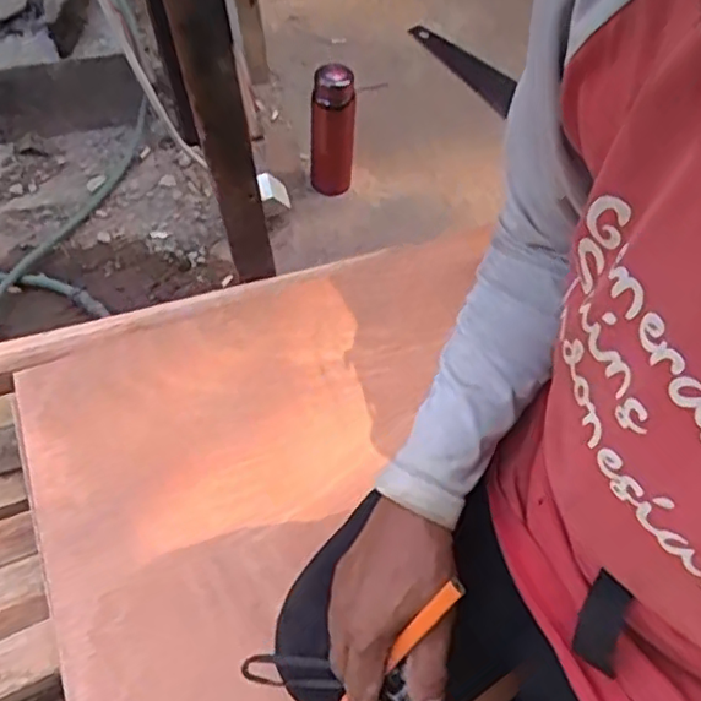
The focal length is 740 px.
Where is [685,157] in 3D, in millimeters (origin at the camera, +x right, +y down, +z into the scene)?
(122, -70, 268)

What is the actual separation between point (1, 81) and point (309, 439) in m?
0.993

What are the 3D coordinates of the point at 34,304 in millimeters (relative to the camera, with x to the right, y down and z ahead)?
(-522, -76, 1219)

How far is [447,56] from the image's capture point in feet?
3.044

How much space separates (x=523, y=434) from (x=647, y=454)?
0.199 meters

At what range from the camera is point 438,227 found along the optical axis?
1385 millimetres

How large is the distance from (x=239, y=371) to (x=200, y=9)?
1.321 ft

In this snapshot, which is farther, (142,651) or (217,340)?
(217,340)

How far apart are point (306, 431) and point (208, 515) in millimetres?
142

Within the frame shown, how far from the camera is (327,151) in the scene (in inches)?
51.21

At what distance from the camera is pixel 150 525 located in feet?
2.576

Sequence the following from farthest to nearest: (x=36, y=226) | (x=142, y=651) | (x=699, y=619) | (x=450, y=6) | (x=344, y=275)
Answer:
(x=450, y=6), (x=36, y=226), (x=344, y=275), (x=142, y=651), (x=699, y=619)

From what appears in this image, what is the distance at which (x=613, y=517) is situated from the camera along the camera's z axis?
1.204 feet

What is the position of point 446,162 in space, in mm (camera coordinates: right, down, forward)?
(190, -371, 1451)

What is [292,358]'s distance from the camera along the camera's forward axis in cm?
90.4

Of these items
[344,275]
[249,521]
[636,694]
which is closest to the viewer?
[636,694]

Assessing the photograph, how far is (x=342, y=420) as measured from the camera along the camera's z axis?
84.9 centimetres

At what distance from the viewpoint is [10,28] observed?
148.1 cm

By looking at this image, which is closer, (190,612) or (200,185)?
(190,612)

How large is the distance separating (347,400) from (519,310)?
393 mm

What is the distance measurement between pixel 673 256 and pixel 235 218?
0.705 m

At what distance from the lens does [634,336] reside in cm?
31.2

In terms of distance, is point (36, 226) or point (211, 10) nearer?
point (211, 10)
